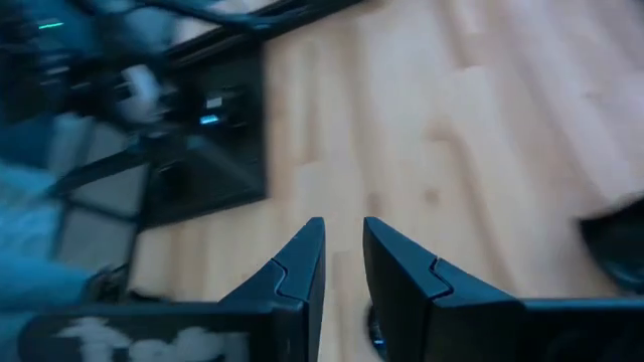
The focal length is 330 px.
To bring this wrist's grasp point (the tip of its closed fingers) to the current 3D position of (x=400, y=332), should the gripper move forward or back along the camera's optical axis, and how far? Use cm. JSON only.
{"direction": "back", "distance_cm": 3.2}

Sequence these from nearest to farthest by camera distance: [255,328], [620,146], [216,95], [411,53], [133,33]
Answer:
[255,328], [620,146], [133,33], [411,53], [216,95]

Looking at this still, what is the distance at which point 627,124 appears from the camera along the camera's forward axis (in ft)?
1.066

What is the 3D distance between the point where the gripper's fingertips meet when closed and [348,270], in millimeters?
278

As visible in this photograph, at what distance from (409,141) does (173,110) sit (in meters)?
0.436

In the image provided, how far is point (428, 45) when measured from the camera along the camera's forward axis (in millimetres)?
460

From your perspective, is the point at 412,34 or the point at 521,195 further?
the point at 412,34

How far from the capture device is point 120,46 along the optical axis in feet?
1.118

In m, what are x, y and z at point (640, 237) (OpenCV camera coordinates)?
(0.274, 0.051, 0.278)

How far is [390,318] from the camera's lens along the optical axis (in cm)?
8.4

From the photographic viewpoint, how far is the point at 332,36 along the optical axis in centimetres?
54.5

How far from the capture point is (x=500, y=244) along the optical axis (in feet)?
1.066

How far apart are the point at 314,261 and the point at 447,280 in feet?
0.093

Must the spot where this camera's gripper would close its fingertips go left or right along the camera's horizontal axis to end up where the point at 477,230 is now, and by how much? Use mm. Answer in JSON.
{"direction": "right", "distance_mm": 152}

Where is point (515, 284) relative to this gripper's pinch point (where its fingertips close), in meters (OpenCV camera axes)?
(0.173, 0.081, 0.197)

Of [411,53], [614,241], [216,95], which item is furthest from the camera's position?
[216,95]

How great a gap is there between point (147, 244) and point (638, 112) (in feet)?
2.097

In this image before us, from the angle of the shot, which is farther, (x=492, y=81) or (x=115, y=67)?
(x=492, y=81)

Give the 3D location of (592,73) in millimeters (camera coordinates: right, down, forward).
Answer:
(301, -116, 358)

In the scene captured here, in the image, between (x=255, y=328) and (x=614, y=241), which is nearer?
(x=255, y=328)

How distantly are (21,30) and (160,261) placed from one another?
32.0cm

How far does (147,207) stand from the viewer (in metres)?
0.539

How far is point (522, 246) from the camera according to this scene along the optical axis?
31.6cm

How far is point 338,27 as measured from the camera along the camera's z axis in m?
0.549

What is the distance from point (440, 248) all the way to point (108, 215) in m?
0.462

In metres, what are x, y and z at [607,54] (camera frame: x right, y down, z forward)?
(0.319, -0.138, 0.361)

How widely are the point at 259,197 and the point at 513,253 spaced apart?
0.311 m
